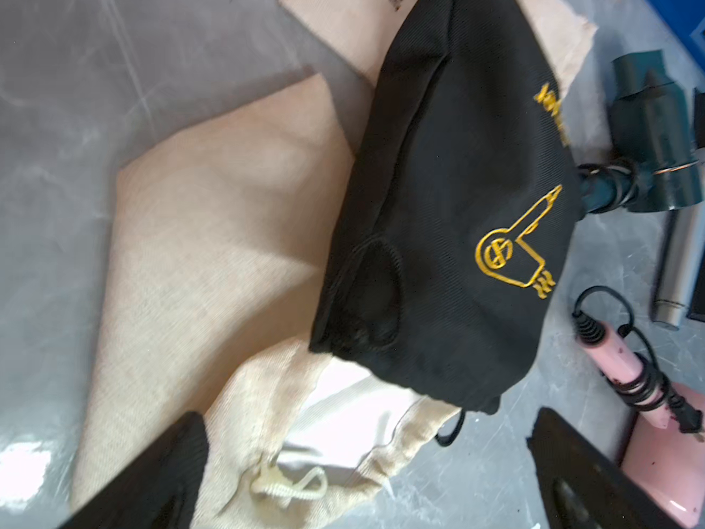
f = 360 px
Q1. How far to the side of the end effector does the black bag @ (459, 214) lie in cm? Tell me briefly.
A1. Something like 5.0 cm to the right.

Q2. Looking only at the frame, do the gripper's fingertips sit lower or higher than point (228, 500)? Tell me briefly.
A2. The gripper's fingertips are higher in the frame.

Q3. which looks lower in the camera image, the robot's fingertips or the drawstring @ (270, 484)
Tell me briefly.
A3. In the camera image, the drawstring @ (270, 484) appears lower than the robot's fingertips.

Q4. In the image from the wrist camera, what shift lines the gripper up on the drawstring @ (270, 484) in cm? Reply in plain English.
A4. 5.2 cm to the left and 10.7 cm down to line up with the drawstring @ (270, 484).

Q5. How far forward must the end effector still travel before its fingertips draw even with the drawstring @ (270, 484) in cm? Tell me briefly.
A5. 4.7 cm from the fingertips.

